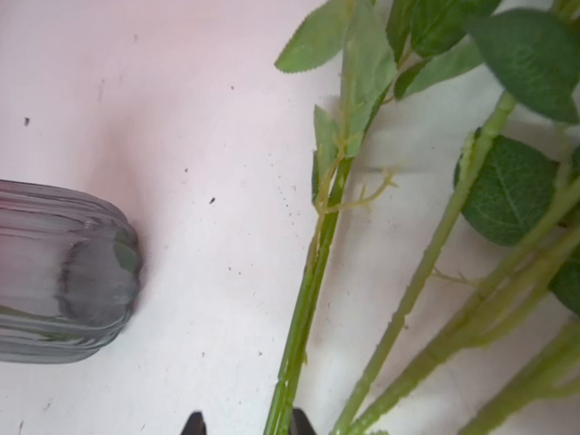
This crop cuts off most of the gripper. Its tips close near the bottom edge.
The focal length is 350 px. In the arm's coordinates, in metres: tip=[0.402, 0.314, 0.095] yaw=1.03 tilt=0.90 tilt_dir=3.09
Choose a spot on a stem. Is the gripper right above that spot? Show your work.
Stem: pixel (275, 429)
Going straight down, the gripper lands at: (325, 394)
Offset right in the image ≈ -0.019 m
Offset up in the image ≈ -0.013 m
Image right, in the arm's axes = (cos(yaw), sin(yaw)) = (cos(1.03), sin(1.03)) = (0.515, 0.857)
Image up, in the arm's axes = (-sin(yaw), cos(yaw)) = (-0.857, 0.515)
Move = offset right × image right + offset up × image up = -0.019 × (0.515, 0.857) + (-0.013) × (-0.857, 0.515) = (0.001, -0.023) m
Goal = tip + move = (0.402, 0.314) + (0.001, -0.023) = (0.403, 0.291) m
Distance to move = √(0.001² + (-0.023)²) = 0.023 m
Lined up (within 0.02 m)? 0.023 ≥ 0.02, so no
